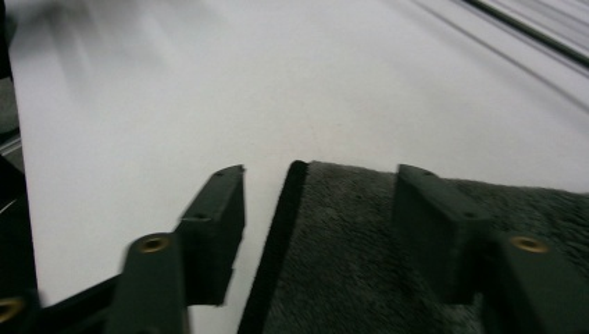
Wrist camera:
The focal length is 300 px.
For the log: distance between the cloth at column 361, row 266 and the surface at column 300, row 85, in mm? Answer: 120 mm
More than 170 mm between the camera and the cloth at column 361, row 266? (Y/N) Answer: N
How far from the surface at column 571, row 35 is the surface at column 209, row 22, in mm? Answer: 251 mm
